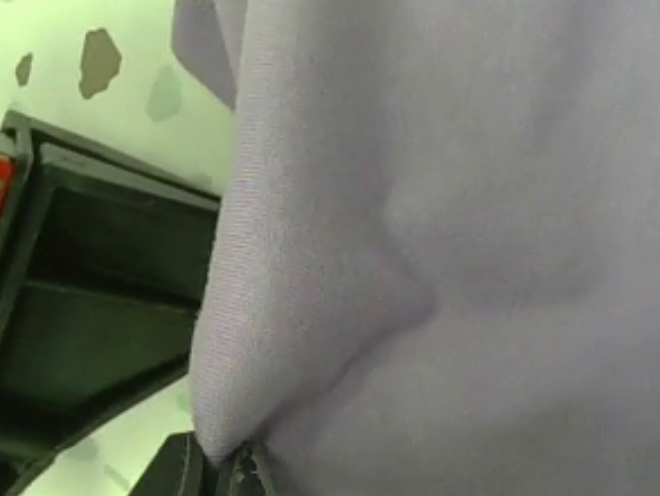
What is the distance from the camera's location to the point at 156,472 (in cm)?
11.9

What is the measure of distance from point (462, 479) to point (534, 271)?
0.141ft

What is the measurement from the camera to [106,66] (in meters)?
0.247

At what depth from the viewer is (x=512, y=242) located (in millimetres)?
174

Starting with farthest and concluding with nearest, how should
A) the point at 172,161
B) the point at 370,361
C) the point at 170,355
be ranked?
the point at 172,161
the point at 170,355
the point at 370,361

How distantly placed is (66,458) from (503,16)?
18.4 cm

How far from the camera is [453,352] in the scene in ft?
0.572

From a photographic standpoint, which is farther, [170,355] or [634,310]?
[170,355]

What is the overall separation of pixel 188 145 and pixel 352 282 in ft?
0.316

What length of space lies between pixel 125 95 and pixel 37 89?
0.034 m

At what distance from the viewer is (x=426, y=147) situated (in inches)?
6.81

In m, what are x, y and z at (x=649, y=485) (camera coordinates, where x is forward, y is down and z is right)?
(0.170, 0.046, 0.061)

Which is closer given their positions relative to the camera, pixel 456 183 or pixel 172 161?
pixel 456 183

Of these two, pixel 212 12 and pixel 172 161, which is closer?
pixel 212 12

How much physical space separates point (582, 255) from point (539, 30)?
4.4cm

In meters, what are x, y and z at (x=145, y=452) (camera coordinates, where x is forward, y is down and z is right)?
(0.252, 0.060, -0.055)

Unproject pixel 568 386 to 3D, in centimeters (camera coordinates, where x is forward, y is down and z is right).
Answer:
(17.4, 2.7, 4.6)

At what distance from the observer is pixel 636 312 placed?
6.75 inches

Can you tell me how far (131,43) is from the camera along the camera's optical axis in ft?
0.796

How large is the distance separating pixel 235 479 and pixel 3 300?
0.237 feet

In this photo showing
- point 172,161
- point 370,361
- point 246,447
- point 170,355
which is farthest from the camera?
point 172,161

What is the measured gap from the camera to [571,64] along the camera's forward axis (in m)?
0.171

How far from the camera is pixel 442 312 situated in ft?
0.576
